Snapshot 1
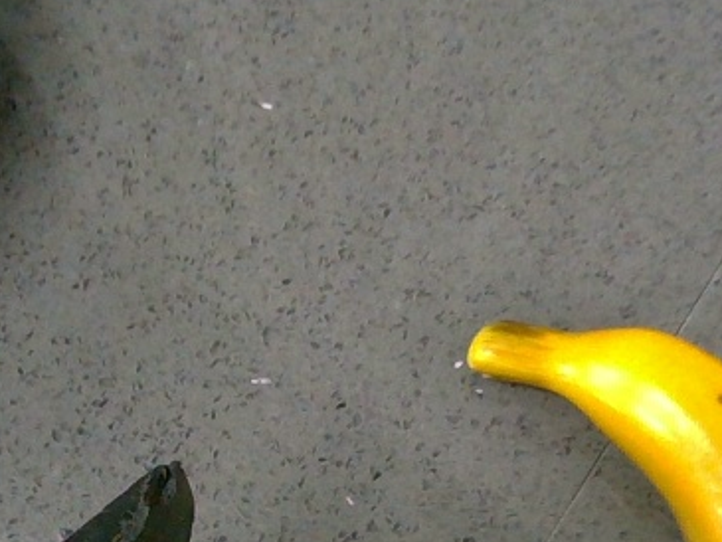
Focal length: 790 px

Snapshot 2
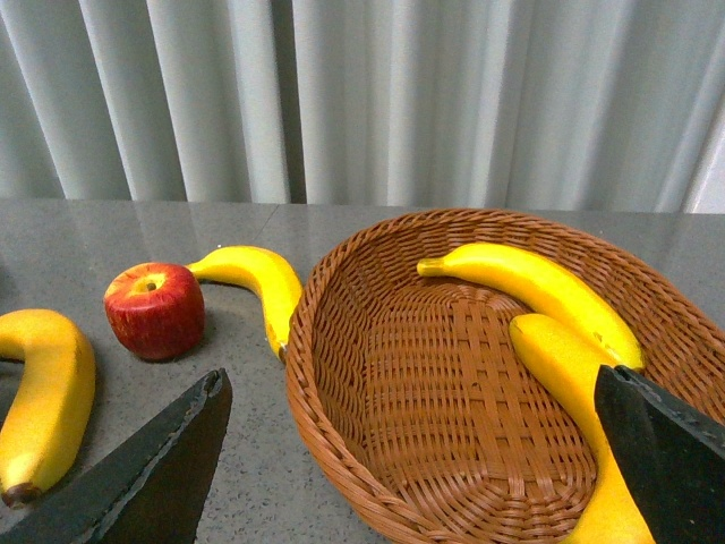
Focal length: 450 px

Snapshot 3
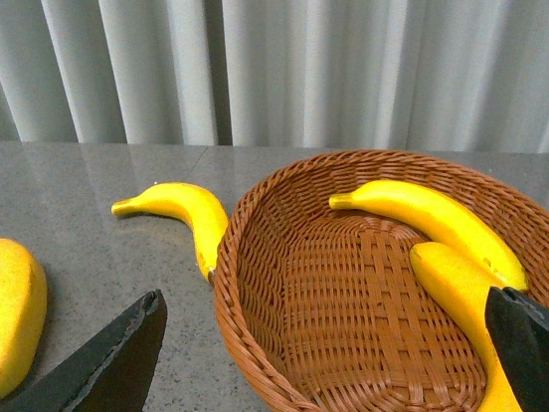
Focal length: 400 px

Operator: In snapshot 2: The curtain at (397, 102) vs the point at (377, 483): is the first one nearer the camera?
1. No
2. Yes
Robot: 1
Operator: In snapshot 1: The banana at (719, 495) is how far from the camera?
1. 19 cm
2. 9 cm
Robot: 1
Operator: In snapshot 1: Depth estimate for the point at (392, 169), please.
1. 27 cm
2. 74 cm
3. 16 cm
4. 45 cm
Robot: 1
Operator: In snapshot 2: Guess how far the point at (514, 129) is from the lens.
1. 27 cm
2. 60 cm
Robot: 2
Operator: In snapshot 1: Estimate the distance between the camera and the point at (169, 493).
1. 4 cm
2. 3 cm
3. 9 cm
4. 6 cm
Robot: 3
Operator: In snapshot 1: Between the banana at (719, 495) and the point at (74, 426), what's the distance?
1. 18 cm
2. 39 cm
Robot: 1
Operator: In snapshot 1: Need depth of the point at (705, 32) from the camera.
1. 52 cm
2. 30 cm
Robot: 2
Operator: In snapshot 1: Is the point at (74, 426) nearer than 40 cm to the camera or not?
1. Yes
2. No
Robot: 1
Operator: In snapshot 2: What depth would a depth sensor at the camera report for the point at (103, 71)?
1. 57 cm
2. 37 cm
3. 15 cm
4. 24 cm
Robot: 1
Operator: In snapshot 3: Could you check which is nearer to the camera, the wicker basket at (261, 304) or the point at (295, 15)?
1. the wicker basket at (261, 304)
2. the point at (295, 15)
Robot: 1
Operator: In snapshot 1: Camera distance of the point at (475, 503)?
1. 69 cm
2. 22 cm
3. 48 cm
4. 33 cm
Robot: 2
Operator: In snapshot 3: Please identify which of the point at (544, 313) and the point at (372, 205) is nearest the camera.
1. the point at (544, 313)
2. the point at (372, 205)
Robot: 1
